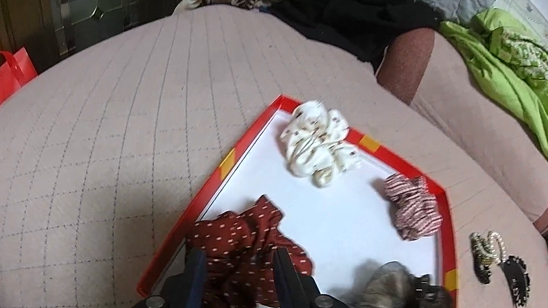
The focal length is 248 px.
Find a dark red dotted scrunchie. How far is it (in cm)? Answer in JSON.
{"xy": [243, 248], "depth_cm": 15.6}
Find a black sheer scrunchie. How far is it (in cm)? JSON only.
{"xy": [395, 290], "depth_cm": 15.1}
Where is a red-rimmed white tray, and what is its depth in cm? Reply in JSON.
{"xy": [339, 220], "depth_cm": 21.7}
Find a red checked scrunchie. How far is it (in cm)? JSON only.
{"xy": [413, 210], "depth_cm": 21.0}
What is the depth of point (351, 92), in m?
0.40
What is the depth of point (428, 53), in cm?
39.4
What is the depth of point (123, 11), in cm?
66.4
